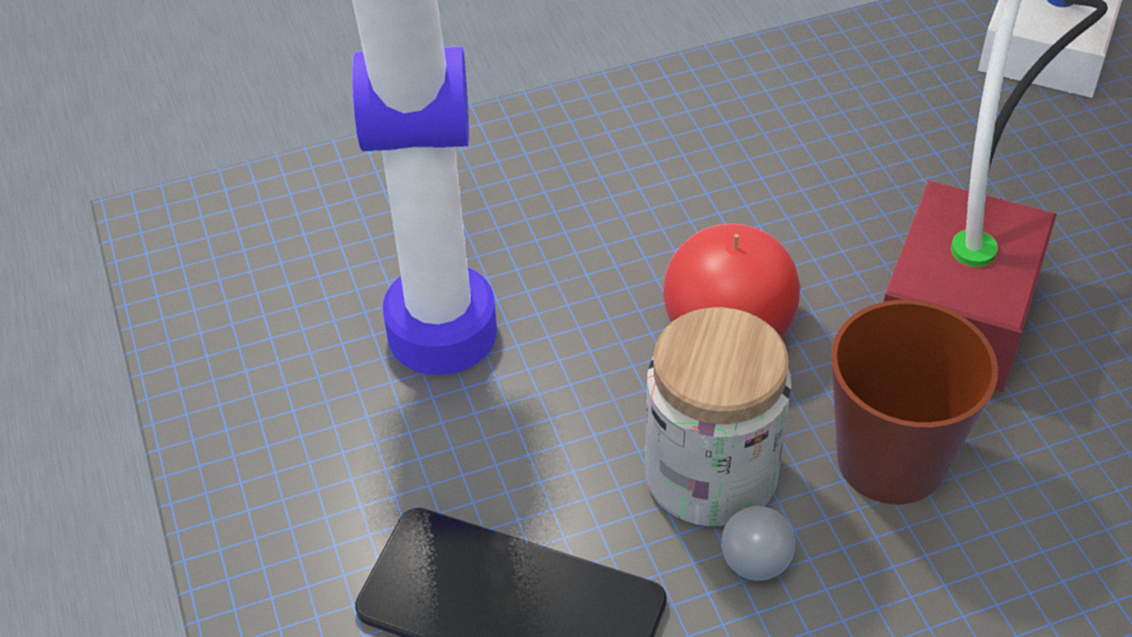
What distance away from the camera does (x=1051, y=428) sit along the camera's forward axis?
0.899 metres

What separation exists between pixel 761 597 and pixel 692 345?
5.71 inches

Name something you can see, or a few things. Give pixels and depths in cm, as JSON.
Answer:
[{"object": "phone", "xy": [498, 587], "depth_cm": 82.8}, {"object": "jar", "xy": [715, 415], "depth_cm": 78.1}]

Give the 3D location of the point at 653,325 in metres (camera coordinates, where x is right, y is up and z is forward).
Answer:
(0.055, -0.004, 0.959)

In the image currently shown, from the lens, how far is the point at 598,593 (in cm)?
82.4

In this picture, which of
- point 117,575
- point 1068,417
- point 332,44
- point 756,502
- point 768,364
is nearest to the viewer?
point 768,364

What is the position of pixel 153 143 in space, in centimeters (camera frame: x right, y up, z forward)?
(-62.3, 26.4, 230.5)

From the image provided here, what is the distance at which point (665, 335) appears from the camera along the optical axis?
81.0 cm

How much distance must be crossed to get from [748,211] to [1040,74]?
0.816 feet

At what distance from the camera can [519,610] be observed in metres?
0.818

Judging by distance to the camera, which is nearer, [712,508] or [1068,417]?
[712,508]

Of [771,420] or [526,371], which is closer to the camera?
[771,420]

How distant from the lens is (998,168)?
1.044 m

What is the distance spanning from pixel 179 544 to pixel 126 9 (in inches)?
72.89

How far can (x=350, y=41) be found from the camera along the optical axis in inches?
96.64

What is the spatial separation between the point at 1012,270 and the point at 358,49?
5.565 feet

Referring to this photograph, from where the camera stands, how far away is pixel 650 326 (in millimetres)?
958

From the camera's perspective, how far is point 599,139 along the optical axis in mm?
1072
